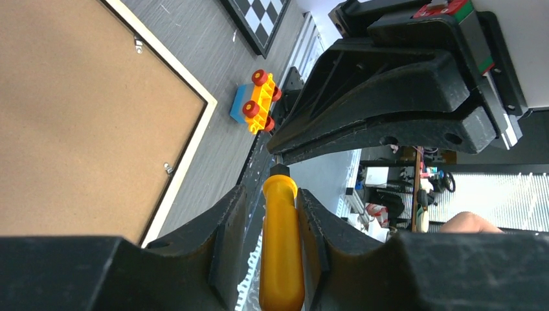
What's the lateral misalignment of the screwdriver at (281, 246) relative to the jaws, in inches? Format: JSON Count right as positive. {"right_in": 0.2}
